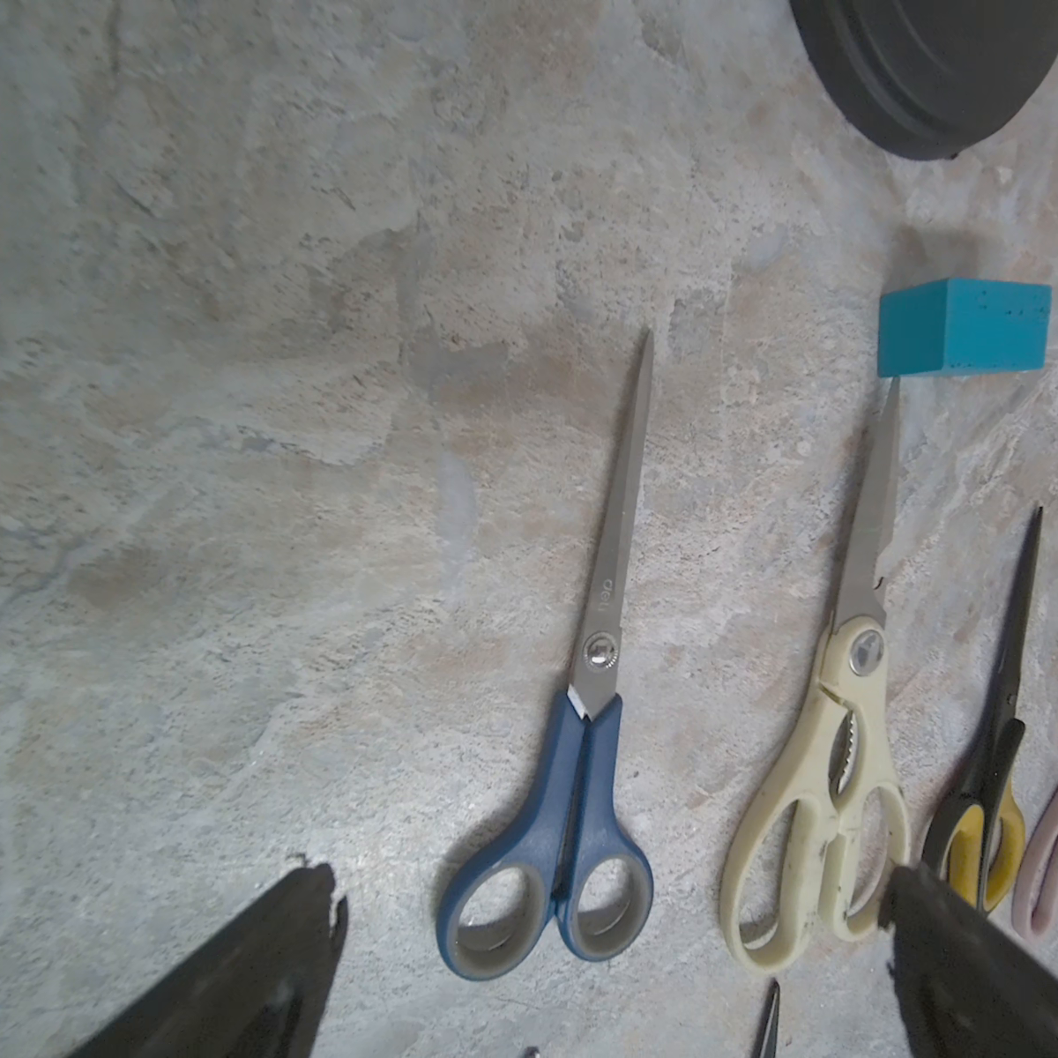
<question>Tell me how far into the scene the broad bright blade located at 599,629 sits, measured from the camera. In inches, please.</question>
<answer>6.5 inches</answer>
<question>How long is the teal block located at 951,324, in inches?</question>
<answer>2.1 inches</answer>
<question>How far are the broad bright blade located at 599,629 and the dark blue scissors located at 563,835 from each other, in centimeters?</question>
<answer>5.7 centimeters</answer>
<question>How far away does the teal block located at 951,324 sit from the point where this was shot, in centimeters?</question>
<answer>17.5 centimeters</answer>
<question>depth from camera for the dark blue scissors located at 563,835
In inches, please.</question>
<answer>6.7 inches</answer>
